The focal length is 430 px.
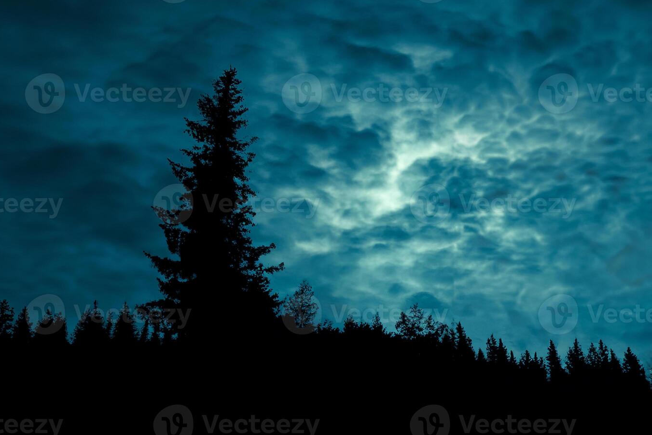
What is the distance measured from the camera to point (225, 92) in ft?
92.3

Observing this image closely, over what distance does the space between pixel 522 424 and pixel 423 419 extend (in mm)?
2365

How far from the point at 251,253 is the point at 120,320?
3164 centimetres

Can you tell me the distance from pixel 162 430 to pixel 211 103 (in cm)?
2162

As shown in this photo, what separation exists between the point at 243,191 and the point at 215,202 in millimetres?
2353

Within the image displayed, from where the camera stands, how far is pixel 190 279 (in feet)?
82.1

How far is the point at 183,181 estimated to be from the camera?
26369 millimetres

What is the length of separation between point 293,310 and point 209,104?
21023 mm

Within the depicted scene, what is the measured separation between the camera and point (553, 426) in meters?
10.0

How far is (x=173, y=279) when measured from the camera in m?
25.0

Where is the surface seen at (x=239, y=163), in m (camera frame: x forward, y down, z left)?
(27.28, -3.38, 5.44)

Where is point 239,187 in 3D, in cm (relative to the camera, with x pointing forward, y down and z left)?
(2699, -187, 542)

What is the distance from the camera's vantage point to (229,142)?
27.3 m

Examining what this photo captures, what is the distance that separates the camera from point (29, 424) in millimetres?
10095

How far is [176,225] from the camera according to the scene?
25644mm

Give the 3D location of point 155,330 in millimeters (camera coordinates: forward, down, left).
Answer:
(24733, 6433, 9694)

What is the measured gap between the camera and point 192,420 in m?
10.7

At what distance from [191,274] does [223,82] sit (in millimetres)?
12691
